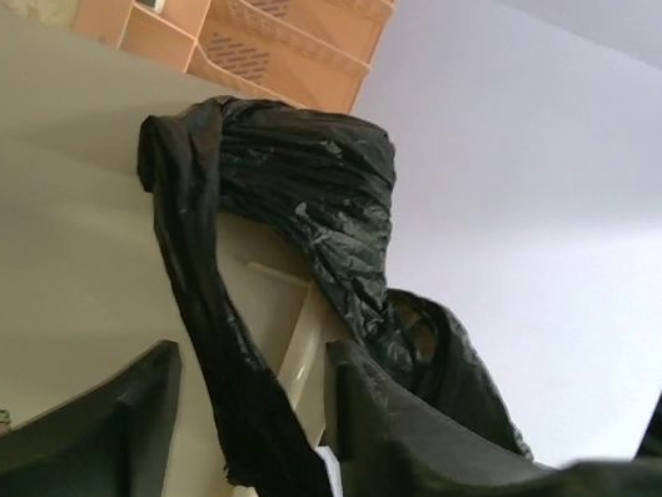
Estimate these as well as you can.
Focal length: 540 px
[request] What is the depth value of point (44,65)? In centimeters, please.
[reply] approximately 17.6 cm
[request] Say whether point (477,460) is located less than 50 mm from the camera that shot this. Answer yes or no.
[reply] no
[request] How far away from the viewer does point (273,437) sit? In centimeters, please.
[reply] approximately 11.3 cm
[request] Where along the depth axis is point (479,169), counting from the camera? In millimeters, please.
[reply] approximately 880 mm
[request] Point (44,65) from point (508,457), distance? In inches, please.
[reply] approximately 7.2 in
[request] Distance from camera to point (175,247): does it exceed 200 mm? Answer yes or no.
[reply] no
